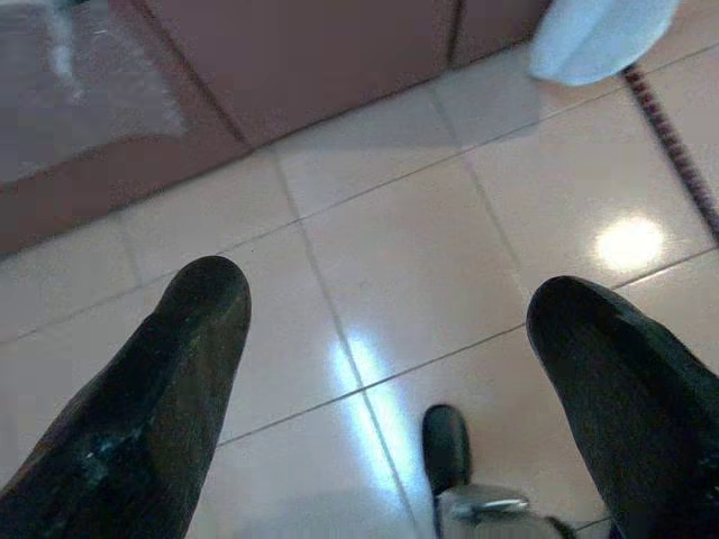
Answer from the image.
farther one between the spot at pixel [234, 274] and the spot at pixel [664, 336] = spot at pixel [234, 274]
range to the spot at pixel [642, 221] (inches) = 28
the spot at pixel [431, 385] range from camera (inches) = 28
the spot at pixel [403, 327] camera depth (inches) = 28
